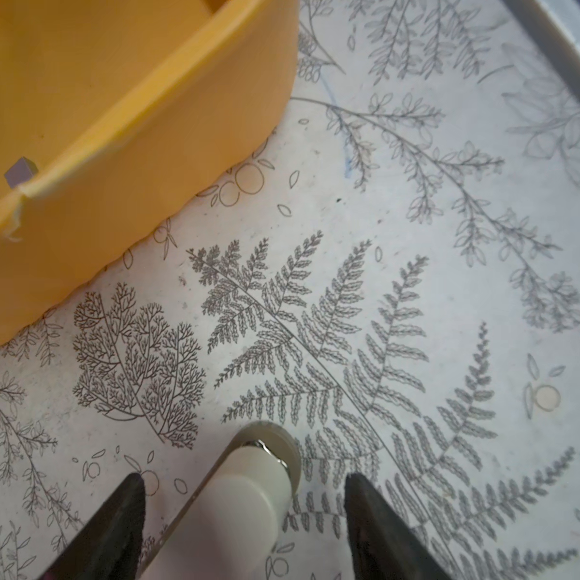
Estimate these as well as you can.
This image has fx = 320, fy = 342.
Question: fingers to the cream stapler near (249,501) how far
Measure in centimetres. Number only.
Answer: 1.3

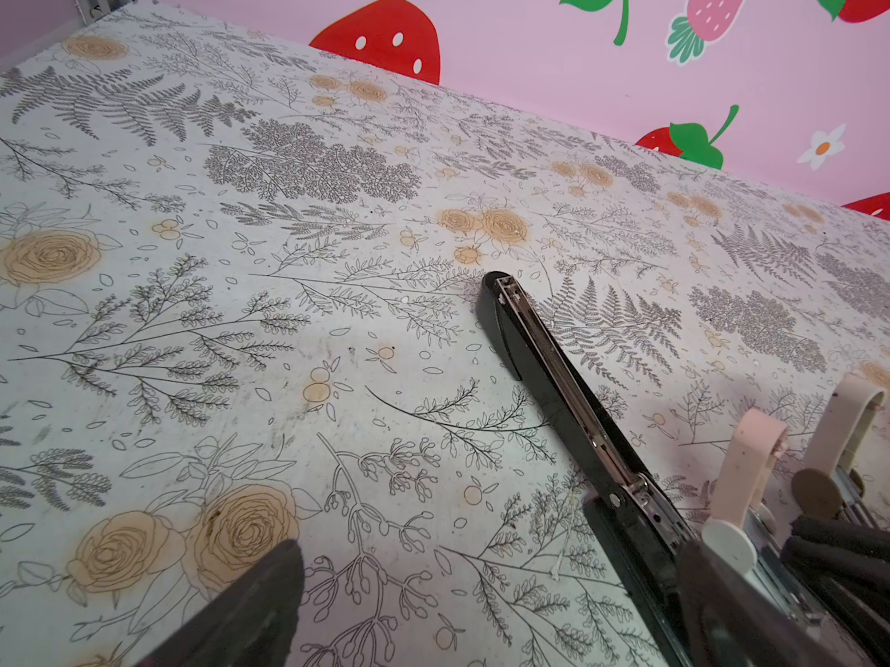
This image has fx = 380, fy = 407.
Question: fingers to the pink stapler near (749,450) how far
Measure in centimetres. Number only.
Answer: 14.3

